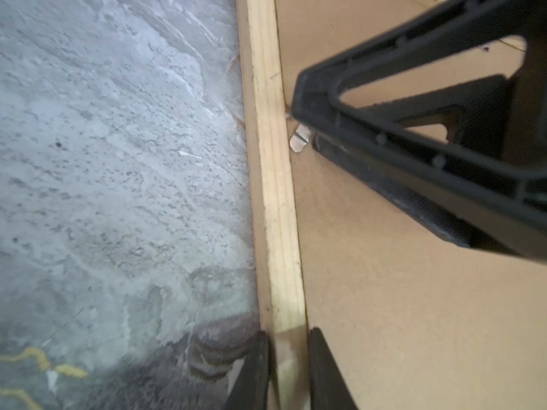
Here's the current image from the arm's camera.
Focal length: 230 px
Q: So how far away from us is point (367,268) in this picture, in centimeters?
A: 11.6 centimeters
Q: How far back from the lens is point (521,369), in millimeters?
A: 136 millimeters
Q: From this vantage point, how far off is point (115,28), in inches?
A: 4.3 inches
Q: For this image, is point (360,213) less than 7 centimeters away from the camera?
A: no
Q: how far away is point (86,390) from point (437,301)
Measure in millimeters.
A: 164 millimeters
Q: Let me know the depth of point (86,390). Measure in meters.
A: 0.083 meters
